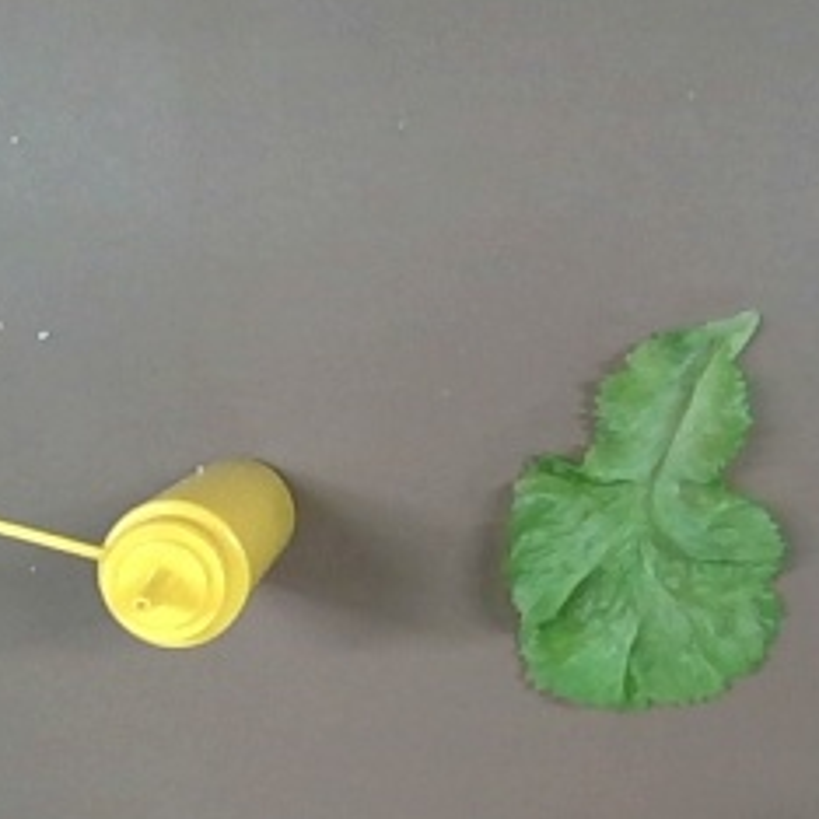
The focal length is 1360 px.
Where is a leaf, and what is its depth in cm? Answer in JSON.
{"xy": [642, 561], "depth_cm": 55.3}
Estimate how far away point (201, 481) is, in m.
0.49
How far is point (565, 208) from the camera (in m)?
0.54
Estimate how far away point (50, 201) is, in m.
0.54
